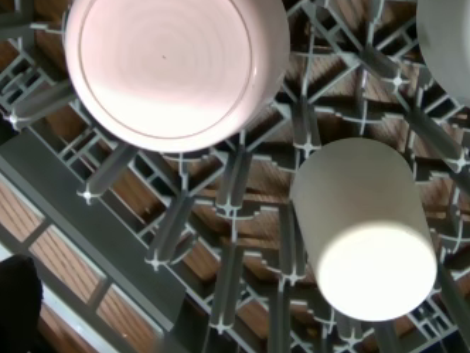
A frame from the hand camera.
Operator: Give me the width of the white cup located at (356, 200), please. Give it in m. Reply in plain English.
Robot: Side to side, the width of the white cup located at (356, 200) is about 0.060 m.
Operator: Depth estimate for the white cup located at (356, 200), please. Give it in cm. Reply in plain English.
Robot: From the lens, the white cup located at (356, 200) is about 22.5 cm away.
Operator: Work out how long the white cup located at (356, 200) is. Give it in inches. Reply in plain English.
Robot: The span of the white cup located at (356, 200) along its longest direction is 3.9 in.
